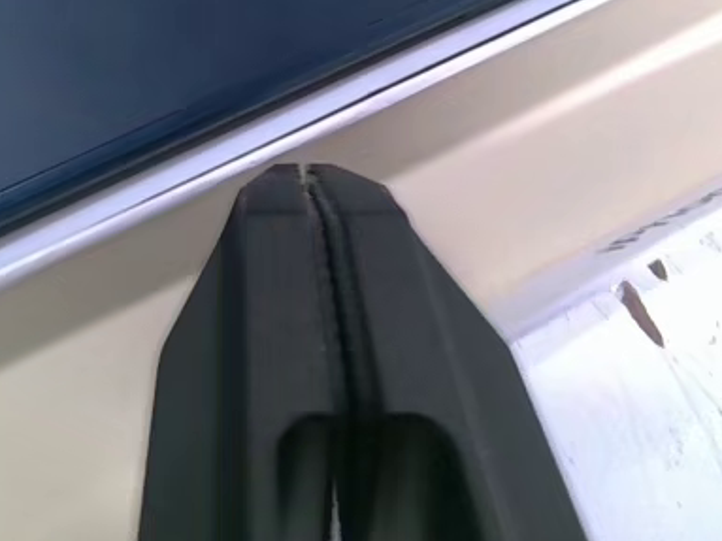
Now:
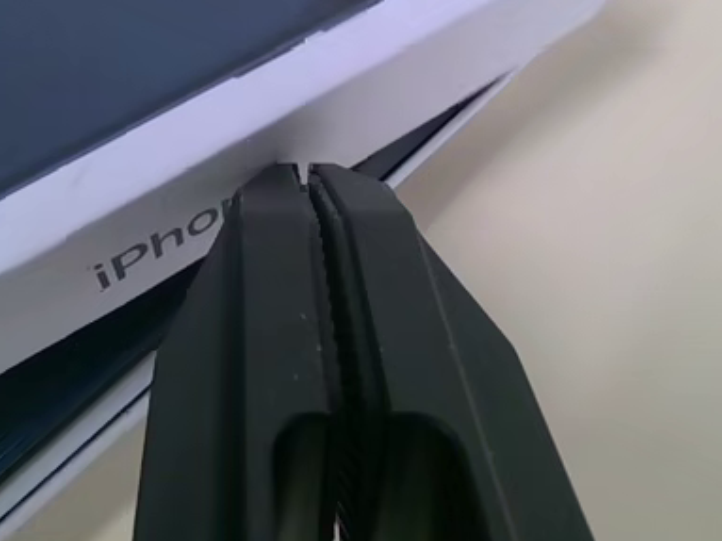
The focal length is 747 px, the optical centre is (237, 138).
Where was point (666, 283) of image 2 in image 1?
out of view
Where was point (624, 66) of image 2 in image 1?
out of view
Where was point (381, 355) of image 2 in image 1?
on the gripper
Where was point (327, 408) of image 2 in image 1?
on the gripper
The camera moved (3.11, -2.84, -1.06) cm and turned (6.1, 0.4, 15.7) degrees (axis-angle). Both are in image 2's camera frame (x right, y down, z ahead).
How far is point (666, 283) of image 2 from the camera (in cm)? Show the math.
Match in image 1: out of view, so can't triangulate
Estimated depth ~ 12.9 cm
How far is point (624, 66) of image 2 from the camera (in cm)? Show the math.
Match in image 1: out of view, so can't triangulate
Estimated depth ~ 14.1 cm
